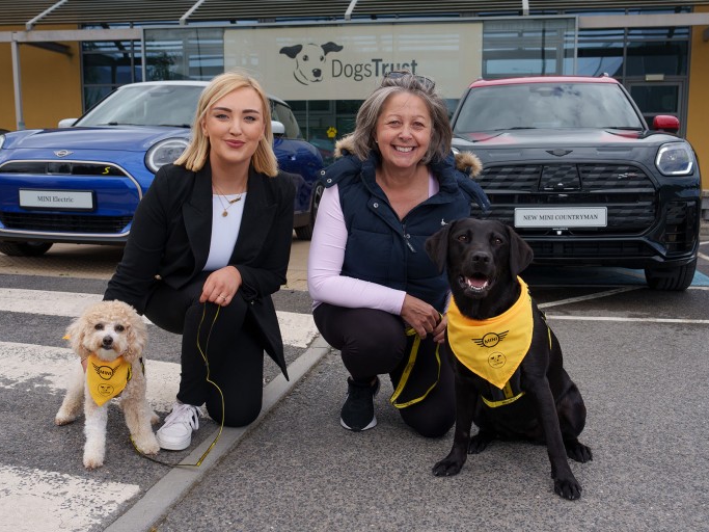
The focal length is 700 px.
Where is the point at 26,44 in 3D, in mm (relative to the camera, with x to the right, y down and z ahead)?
(-7661, -5176, 16136)

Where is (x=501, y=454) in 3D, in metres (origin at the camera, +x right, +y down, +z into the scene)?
(0.63, 0.80, 2.97)

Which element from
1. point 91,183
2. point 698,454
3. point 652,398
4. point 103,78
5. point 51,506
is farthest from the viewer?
point 103,78

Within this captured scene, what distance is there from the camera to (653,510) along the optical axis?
8.09 ft

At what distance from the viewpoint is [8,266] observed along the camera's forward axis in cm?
670

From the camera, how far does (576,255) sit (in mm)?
5181

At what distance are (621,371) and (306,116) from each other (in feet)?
35.5

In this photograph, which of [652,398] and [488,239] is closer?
[488,239]

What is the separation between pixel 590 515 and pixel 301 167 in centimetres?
596

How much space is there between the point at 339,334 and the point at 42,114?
17.4 m

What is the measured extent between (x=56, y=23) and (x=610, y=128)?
12834 millimetres

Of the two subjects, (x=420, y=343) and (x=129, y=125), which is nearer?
(x=420, y=343)

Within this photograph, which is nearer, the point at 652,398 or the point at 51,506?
the point at 51,506

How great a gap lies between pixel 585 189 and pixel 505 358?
292 cm

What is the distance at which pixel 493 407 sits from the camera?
2.83m

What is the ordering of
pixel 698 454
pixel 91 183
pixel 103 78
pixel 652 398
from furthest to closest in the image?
pixel 103 78 > pixel 91 183 > pixel 652 398 > pixel 698 454

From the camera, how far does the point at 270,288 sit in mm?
3203

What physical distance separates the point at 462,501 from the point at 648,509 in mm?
646

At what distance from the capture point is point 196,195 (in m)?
3.07

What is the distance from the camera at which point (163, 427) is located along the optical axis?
9.73 ft

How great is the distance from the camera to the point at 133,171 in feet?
18.7

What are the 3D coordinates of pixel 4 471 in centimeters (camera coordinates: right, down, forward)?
(-135, 79, 266)

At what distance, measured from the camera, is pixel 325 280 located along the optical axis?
314 centimetres
